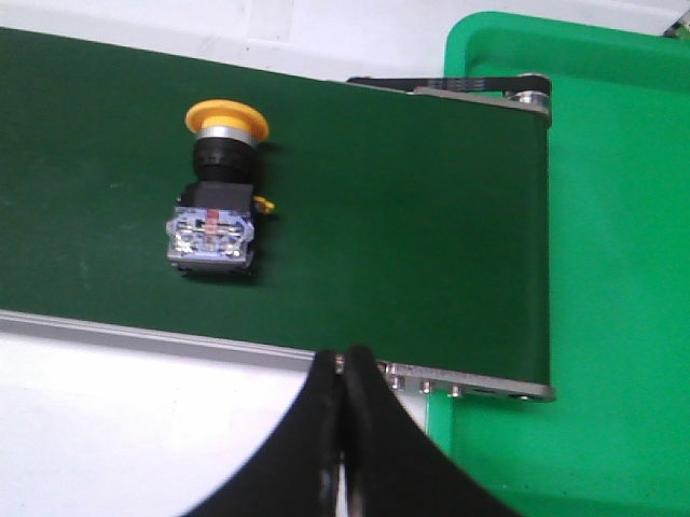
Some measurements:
Pixel (x=147, y=254) and pixel (x=637, y=26): which is further from the camera?
pixel (x=637, y=26)
Is the camera more than 20 centimeters away from pixel (x=477, y=61)? (yes/no)
yes
how far is pixel (x=341, y=255) from pixel (x=273, y=424) in real life
I need it in centimetres.
10.9 centimeters
So how far away from us is pixel (x=341, y=255) in this picture (centimetres)?
25.8 centimeters
How far from the camera would you say pixel (x=151, y=114) is (centimetres)?
27.2 centimeters
Please compute the straight-line distance between pixel (x=136, y=75) and pixel (x=147, y=254). I need it in centimetres.
9.9 centimeters
